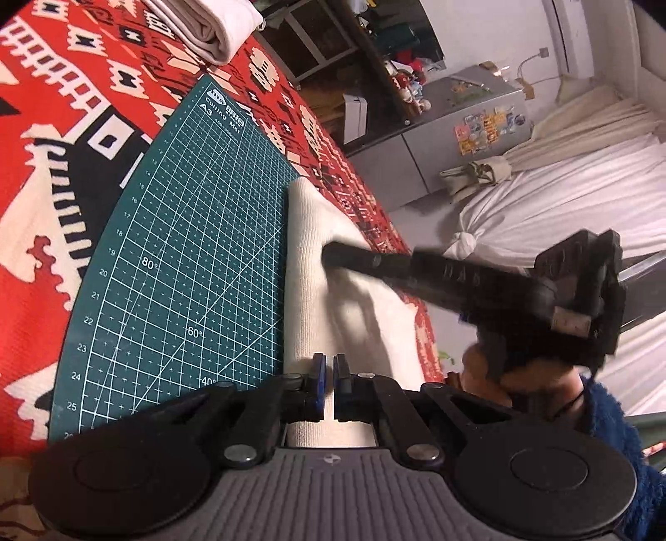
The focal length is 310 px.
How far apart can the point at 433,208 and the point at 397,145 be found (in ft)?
1.638

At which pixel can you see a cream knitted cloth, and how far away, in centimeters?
(308, 291), 19.8 centimeters

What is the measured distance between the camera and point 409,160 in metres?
1.663

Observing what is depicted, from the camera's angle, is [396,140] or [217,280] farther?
[396,140]

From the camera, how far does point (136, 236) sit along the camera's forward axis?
111 mm

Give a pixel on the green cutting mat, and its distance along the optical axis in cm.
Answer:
[187,249], 13.8 cm

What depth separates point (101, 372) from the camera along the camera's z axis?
80 mm

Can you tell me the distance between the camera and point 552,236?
4.329ft

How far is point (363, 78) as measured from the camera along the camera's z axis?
1441mm

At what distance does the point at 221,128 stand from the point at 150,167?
0.305 feet

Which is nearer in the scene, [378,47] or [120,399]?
[120,399]

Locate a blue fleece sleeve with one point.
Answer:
[615,436]

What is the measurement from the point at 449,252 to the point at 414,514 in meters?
1.645

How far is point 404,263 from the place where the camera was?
0.588ft

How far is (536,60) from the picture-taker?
1477 mm

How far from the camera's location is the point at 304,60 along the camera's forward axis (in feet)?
4.766

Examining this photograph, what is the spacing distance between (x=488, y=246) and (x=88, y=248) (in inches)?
65.58

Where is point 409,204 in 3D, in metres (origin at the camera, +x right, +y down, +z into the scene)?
(0.512, -0.581, 1.991)

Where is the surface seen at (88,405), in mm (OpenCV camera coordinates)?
(-78, 37, 71)

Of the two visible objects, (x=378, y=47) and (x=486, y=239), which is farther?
(x=486, y=239)
